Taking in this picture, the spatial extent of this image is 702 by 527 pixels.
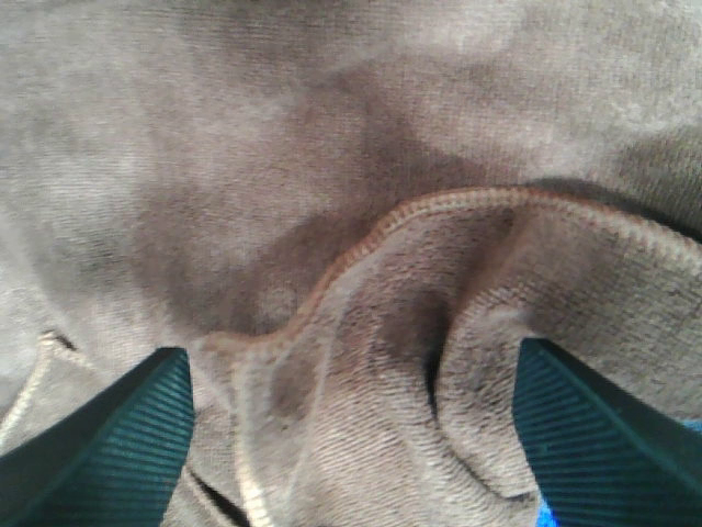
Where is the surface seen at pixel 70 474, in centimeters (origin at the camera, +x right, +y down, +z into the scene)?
(-3.6, 3.1, 7.1)

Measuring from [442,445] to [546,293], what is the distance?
5.3cm

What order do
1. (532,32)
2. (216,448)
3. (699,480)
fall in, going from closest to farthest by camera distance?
(699,480) < (532,32) < (216,448)

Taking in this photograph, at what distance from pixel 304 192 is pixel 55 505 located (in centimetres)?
10.0

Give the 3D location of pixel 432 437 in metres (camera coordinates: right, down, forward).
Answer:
(0.023, 0.054, 0.150)

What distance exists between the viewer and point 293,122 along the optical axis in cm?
14.7

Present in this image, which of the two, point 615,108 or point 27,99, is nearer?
point 615,108

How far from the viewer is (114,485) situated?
8.4 cm

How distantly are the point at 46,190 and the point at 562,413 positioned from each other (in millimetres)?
156

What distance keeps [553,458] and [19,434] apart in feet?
0.638

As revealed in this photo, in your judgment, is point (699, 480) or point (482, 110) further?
point (482, 110)

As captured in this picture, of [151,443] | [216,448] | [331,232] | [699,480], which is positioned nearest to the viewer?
[699,480]

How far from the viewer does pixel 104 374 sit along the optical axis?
0.186 meters

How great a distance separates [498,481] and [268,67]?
0.125 metres

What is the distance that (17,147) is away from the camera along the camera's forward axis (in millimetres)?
165

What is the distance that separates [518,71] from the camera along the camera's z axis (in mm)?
131

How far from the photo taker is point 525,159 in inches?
5.37

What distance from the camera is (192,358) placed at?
177 millimetres

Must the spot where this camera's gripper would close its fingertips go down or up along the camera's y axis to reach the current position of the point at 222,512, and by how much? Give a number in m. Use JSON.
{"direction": "down", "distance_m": 0.064}

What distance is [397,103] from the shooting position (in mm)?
139

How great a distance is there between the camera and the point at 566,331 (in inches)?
5.11

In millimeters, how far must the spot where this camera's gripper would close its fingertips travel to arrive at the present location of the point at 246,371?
23

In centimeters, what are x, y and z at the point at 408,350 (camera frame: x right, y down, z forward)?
(1.7, 3.1, 15.1)

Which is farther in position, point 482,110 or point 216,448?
point 216,448

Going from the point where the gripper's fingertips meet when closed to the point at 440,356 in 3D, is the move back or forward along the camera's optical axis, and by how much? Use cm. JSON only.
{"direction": "forward", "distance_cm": 2.5}

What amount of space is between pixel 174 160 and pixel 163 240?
0.026 m

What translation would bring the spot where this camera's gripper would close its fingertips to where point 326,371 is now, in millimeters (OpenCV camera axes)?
(-6, 4, 24)
